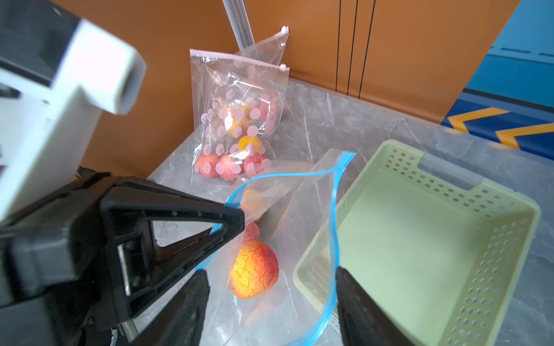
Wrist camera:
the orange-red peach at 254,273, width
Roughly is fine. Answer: approximately 6 cm
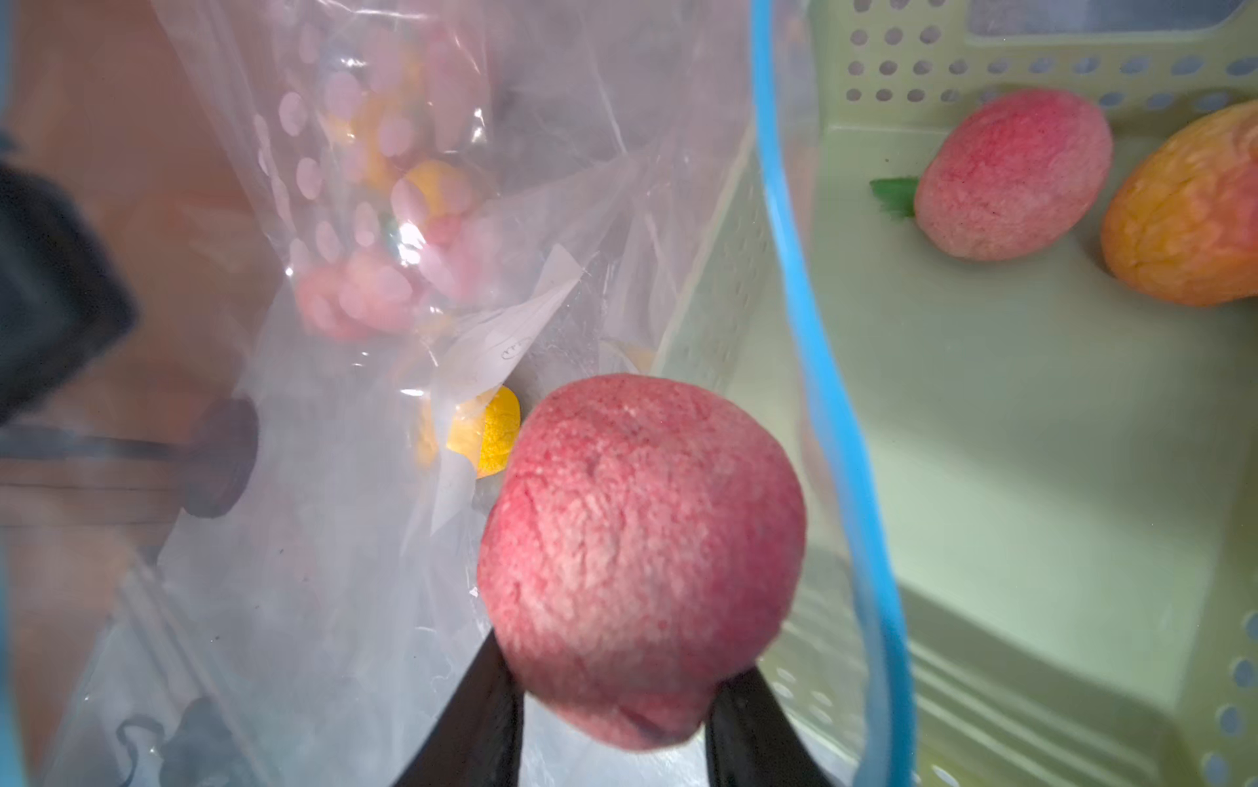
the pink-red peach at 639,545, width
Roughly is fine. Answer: approximately 5 cm
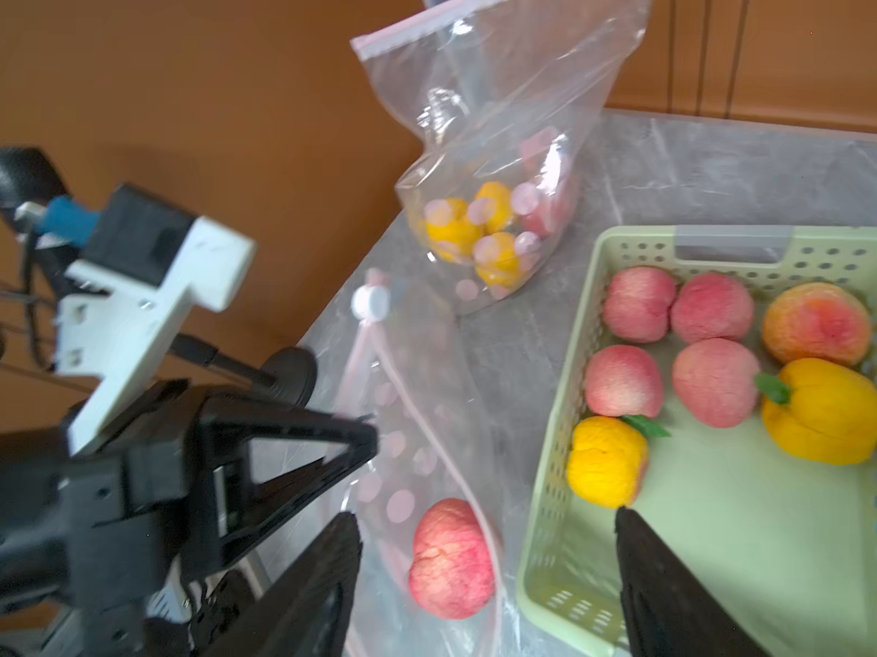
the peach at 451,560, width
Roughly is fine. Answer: approximately 5 cm
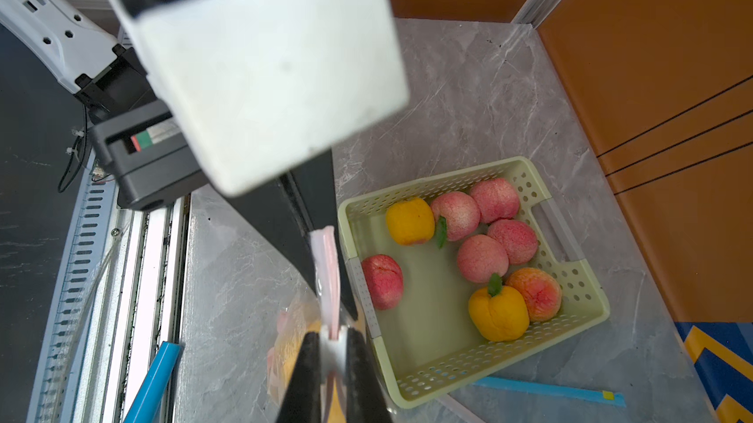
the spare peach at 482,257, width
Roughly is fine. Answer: approximately 6 cm
